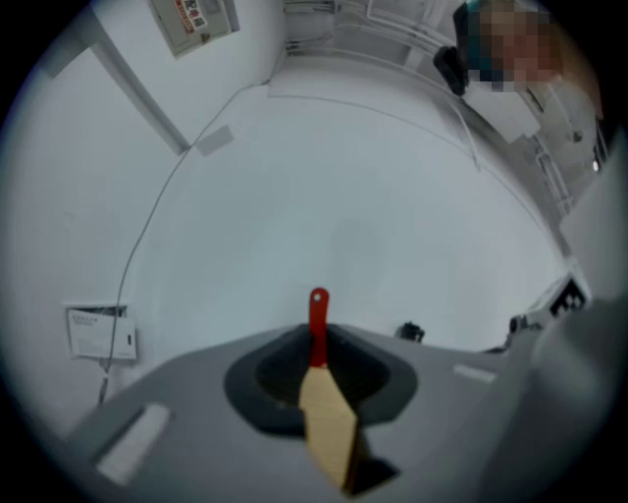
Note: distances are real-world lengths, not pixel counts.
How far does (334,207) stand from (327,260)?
0.21 meters

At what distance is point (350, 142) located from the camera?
0.64 m

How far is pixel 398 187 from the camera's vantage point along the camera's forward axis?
1.973 feet

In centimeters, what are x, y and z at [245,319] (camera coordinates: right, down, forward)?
(-24.9, 24.5, 47.6)

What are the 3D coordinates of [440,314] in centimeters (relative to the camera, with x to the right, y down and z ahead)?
(54.3, 27.5, 50.2)

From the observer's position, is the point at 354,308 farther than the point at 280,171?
No

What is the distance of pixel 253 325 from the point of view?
474mm

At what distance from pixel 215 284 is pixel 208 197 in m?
0.38

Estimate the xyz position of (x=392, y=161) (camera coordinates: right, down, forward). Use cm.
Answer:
(38.6, -45.3, 62.8)

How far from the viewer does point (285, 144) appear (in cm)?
61.9

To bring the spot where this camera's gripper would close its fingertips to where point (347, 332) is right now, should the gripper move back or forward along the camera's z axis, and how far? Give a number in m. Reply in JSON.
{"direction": "back", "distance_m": 0.019}

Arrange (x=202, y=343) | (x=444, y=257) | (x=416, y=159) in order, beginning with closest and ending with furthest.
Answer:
(x=202, y=343) < (x=444, y=257) < (x=416, y=159)

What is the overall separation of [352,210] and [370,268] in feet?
0.78

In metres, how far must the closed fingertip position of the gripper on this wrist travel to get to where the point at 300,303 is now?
0.41

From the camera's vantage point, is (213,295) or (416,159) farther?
(416,159)

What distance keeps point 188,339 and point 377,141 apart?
1.28 m

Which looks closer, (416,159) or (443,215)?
(443,215)

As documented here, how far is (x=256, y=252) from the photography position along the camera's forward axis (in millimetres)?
522

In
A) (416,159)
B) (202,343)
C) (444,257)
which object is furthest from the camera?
(416,159)

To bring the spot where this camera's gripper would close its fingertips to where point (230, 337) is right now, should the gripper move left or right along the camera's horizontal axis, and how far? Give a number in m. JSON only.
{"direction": "left", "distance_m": 0.322}

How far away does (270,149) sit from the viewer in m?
0.61

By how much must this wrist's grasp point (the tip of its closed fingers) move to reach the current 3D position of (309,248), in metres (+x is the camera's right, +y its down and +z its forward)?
(-0.028, -0.067, 0.425)

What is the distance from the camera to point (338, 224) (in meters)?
0.56

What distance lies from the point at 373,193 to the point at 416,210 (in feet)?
0.72

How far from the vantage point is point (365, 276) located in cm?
52.5

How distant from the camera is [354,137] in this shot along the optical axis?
2.122 ft

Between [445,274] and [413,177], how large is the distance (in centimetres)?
49.3
